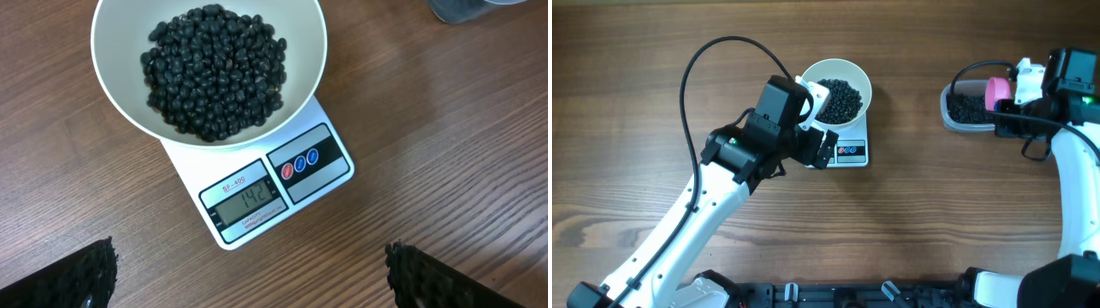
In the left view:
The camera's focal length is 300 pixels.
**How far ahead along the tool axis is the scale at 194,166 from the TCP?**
16.9 centimetres

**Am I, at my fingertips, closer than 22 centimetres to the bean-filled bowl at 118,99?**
Yes

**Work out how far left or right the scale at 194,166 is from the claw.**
Left by 5.9 centimetres

